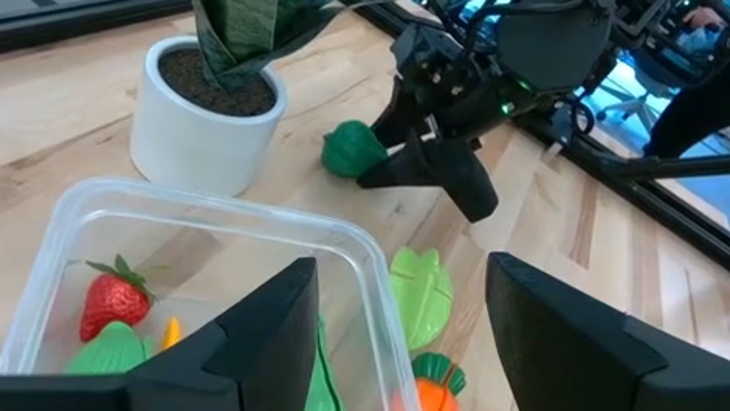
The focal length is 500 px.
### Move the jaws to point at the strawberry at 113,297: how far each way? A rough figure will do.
Shift 127 millimetres left and 77 millimetres down.

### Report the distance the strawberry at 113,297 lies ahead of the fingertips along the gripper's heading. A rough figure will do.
114 millimetres.

